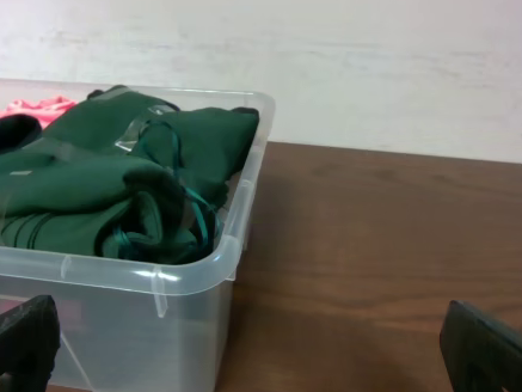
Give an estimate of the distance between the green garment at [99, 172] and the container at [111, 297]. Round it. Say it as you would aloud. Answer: Six centimetres
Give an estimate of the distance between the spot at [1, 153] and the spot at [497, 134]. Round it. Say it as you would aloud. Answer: Sixty-one centimetres
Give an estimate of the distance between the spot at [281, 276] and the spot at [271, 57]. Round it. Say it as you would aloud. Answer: Thirty-four centimetres
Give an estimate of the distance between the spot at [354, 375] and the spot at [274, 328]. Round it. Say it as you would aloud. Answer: Seven centimetres
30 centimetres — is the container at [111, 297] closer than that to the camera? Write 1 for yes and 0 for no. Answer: 1
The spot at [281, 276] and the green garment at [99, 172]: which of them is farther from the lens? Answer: The spot at [281, 276]
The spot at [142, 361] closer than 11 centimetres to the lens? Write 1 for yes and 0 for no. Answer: 0
